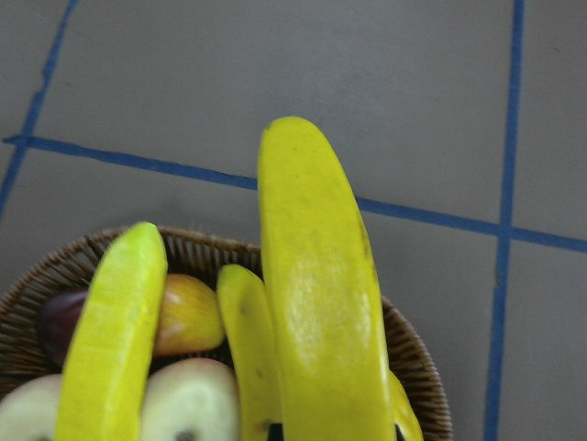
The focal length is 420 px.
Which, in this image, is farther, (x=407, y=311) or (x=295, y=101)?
(x=295, y=101)

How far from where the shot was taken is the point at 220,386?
0.245m

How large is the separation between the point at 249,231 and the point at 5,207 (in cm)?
19.8

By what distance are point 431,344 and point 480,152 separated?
16.4 centimetres

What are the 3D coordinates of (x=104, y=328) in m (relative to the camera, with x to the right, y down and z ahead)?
(-0.101, 0.058, 0.224)

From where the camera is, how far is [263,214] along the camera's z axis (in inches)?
5.92

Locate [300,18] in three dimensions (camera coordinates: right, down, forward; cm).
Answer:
(0.5, -18.1, 38.3)

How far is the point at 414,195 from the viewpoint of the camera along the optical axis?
0.346 meters

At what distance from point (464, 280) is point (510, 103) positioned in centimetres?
16.1

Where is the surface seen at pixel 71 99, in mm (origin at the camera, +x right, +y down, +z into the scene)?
(-191, -102, 362)

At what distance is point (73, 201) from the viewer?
0.342 m

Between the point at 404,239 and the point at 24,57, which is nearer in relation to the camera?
the point at 404,239

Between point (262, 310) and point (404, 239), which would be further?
point (404, 239)

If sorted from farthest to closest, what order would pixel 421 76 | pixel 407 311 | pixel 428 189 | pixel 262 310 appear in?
pixel 421 76, pixel 428 189, pixel 407 311, pixel 262 310

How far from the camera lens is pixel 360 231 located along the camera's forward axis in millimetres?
143

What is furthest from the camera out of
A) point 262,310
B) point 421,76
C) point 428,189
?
point 421,76

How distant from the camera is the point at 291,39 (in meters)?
0.378

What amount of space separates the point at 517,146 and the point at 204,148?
0.262 meters

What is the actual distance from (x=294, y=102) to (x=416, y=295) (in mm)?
188

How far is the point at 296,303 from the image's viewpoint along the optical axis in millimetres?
132

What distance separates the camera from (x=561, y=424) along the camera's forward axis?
30.8 cm

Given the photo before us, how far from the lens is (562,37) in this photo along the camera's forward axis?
381 mm

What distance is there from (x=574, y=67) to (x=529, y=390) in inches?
10.97
